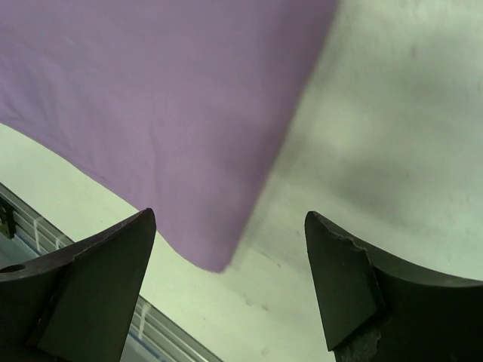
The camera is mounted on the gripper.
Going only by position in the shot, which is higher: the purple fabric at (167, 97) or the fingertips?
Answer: In the shot, the purple fabric at (167, 97) appears higher than the fingertips.
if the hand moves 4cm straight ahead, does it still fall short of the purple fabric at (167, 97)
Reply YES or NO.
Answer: YES
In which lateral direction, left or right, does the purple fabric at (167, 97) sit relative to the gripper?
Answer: I'm going with left.
